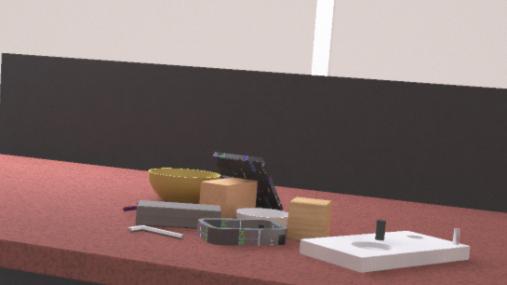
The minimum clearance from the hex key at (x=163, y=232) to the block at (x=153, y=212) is 30 mm.
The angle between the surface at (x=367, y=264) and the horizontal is 90°.
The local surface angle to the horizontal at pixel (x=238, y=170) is 44°.
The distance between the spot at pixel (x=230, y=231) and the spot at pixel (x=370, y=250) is 160 mm.
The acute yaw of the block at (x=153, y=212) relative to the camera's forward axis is 85°.
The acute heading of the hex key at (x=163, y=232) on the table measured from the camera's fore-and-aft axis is 56°.
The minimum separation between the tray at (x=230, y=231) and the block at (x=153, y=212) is 20 mm.
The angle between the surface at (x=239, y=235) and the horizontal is 90°.
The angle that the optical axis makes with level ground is 4°.
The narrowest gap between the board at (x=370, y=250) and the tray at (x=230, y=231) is 42 mm.
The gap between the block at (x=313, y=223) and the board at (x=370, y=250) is 33 mm.
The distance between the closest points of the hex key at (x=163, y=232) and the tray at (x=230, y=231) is 22 mm.
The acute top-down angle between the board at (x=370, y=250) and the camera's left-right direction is 39°.
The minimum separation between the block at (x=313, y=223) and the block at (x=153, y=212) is 84 mm.
